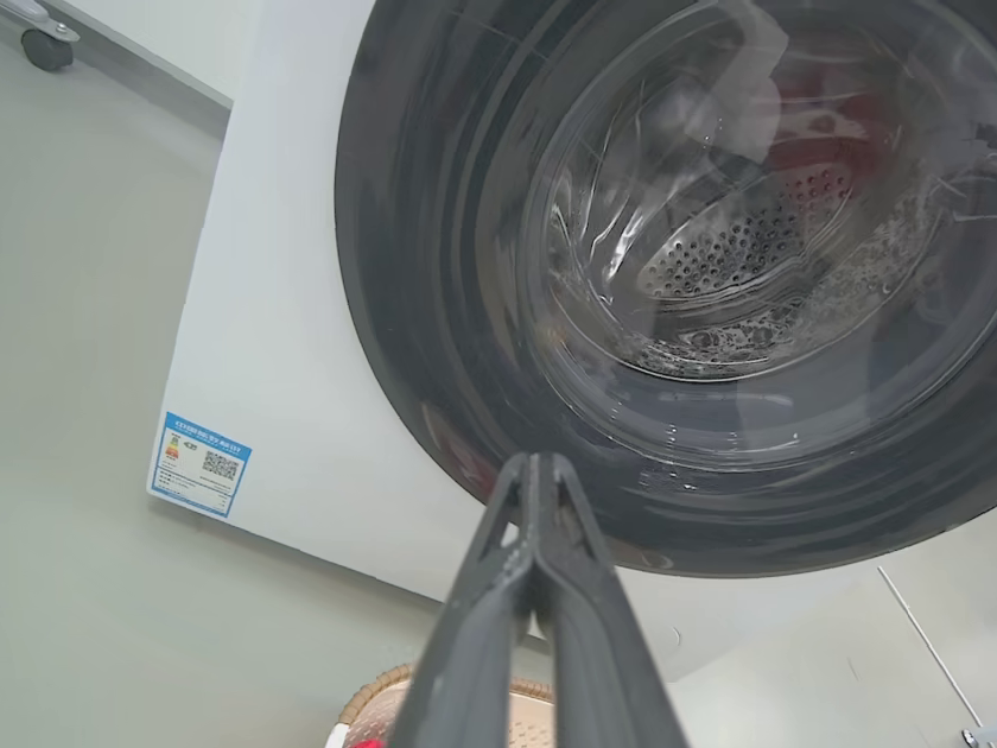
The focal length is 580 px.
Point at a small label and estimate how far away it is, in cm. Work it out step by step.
Location: (198, 467)
Endpoints: (159, 450), (240, 482)
Size in pixels = sqrt((240 - 159)^2 + (482 - 450)^2) = 87 px
Actual size ≈ 6.5 cm
Depth = focal length * actual size / size in pixels = 580 * 6.5 / 87 = 43.3 cm
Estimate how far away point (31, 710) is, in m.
0.38
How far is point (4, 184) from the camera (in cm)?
66.1
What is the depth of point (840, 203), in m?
0.35
